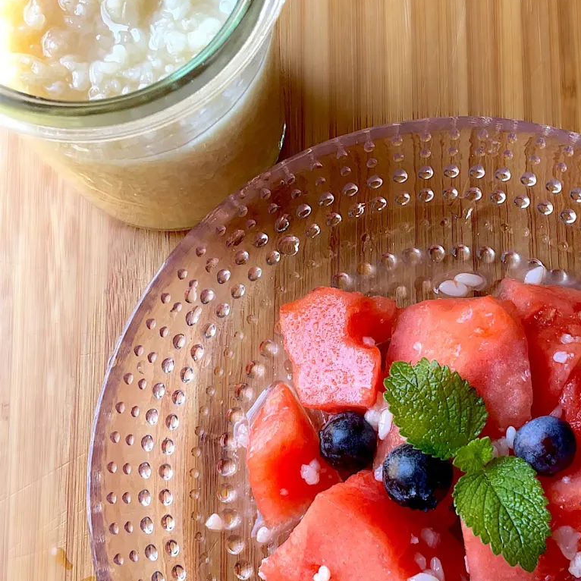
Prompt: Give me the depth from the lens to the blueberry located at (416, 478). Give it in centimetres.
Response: roughly 28.2 cm

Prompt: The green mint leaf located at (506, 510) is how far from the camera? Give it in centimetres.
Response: roughly 27.7 cm

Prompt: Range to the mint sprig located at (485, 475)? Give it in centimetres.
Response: roughly 28.4 cm

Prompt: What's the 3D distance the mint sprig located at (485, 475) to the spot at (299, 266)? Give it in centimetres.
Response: roughly 8.1 cm

